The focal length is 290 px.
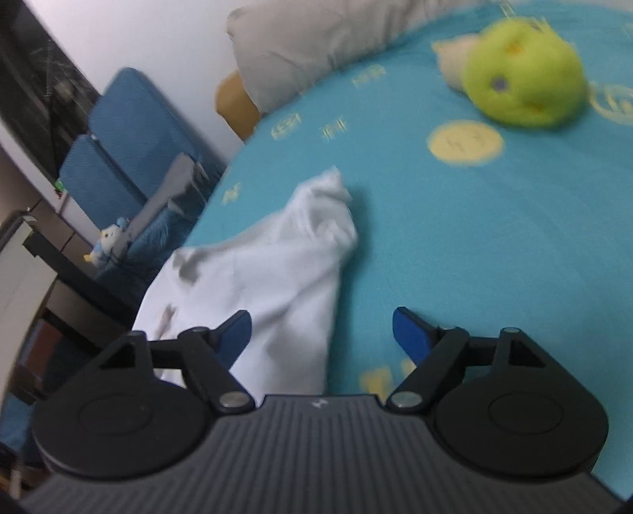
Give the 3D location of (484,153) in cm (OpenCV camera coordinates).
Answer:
(13.2, -7.5, 20.3)

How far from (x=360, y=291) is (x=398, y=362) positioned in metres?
0.058

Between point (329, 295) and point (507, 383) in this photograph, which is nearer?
point (507, 383)

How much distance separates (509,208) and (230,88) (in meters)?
0.847

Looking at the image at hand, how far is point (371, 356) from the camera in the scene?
15.0cm

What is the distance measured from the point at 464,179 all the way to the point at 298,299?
14.8 cm

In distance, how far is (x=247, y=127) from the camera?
0.809 meters

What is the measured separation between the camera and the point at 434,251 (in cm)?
17.3

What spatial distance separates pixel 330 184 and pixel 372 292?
0.269 feet

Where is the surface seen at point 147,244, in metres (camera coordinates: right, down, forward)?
(-0.502, -0.005, 0.744)

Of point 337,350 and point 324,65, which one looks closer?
point 337,350

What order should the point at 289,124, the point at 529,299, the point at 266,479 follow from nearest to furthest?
the point at 266,479 → the point at 529,299 → the point at 289,124

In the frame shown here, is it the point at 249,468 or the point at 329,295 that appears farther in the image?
the point at 329,295

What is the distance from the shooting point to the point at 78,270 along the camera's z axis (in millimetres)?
533

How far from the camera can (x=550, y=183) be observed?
15.4 cm

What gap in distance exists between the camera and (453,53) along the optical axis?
0.868 feet

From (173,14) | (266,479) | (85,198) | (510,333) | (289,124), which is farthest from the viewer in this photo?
(85,198)

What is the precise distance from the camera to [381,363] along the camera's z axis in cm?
14.3

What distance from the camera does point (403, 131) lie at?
0.290 metres

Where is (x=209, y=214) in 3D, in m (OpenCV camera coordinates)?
(-0.200, -0.056, 0.499)

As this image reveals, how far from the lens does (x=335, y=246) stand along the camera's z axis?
0.168 m

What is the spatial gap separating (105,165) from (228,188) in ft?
3.102

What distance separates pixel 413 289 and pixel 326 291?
52 mm
